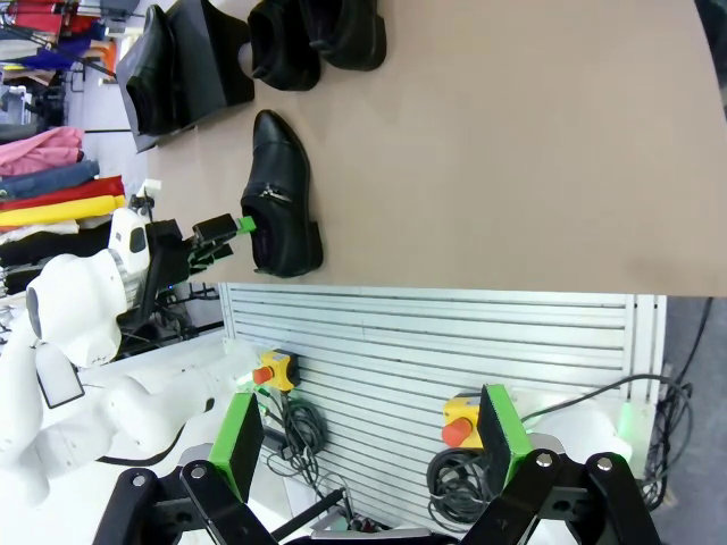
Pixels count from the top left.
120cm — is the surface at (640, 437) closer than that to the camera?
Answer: Yep.
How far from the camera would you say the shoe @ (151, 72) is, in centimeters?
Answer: 61.5cm.
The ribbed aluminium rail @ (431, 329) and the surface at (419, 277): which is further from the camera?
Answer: The ribbed aluminium rail @ (431, 329).
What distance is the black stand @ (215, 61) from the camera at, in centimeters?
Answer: 59.5cm.
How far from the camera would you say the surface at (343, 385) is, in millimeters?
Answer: 865mm.
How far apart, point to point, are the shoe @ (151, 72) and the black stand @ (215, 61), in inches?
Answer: 5.5in.
